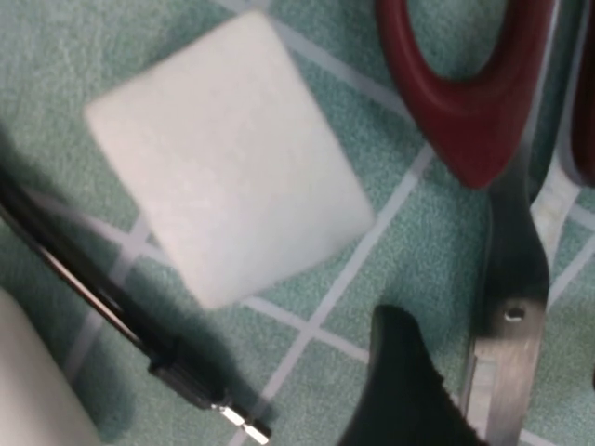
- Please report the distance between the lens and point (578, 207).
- 11.4 cm
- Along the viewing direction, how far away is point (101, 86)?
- 10.4 cm
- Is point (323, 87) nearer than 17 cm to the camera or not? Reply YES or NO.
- YES
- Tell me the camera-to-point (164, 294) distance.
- 11.8 cm
